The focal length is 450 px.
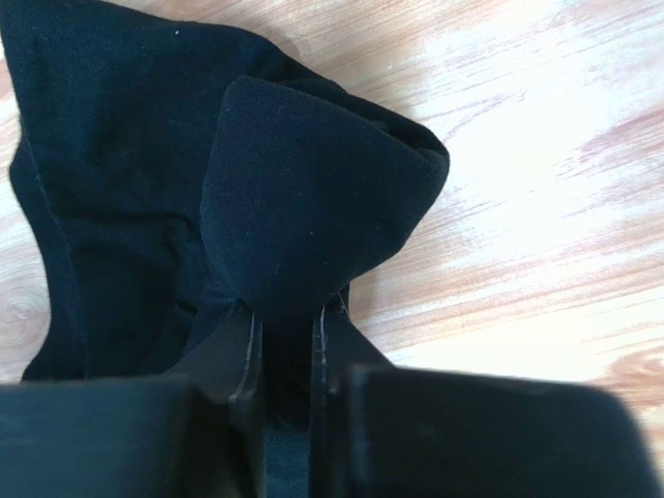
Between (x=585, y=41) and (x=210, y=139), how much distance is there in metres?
0.131

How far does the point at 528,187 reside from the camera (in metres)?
0.164

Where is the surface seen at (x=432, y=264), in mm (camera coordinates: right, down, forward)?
(39, 6, 178)

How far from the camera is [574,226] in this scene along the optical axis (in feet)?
0.546

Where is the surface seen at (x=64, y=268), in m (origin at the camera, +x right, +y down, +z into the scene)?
(-0.126, 0.009, 0.198)

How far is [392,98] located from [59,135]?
0.134m

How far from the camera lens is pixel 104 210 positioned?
0.185 m

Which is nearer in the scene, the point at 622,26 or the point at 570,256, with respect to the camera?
the point at 622,26

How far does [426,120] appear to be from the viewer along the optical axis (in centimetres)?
16.1

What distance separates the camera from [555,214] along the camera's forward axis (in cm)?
16.6

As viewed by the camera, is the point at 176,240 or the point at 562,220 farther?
the point at 176,240

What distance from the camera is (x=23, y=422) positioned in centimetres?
3.0

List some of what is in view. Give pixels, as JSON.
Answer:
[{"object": "t-shirt", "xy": [308, 197]}]

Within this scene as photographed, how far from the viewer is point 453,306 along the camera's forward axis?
18.3 cm

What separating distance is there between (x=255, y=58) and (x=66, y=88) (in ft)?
0.257

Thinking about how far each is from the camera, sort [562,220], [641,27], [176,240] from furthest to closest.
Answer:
[176,240], [562,220], [641,27]

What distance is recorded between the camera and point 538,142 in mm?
159

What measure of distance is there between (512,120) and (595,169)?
3.3cm
